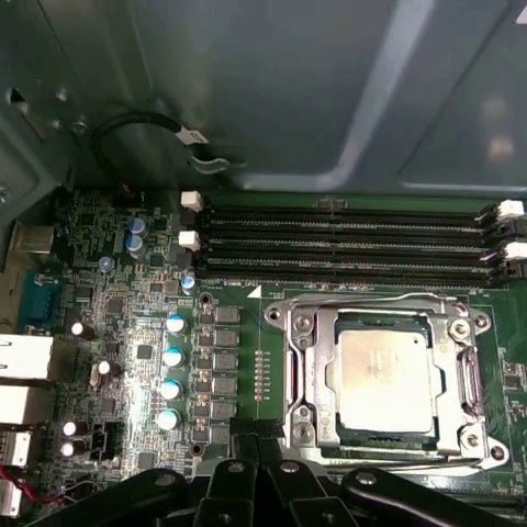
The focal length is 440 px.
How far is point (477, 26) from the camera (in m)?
0.124
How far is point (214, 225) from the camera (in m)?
0.212
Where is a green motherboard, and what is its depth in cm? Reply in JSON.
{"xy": [142, 363], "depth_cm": 19.7}
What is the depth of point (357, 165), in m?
0.198
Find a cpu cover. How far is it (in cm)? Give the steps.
Position in the image: (373, 310)
Opposite edges: (283, 384), (481, 384)
Span in pixels = 481 - 283 = 198 px
Real span ≈ 8.4 cm
Distance from the camera = focal length * real span / span in pixels = 440 * 8.4 / 198 = 18.7 cm
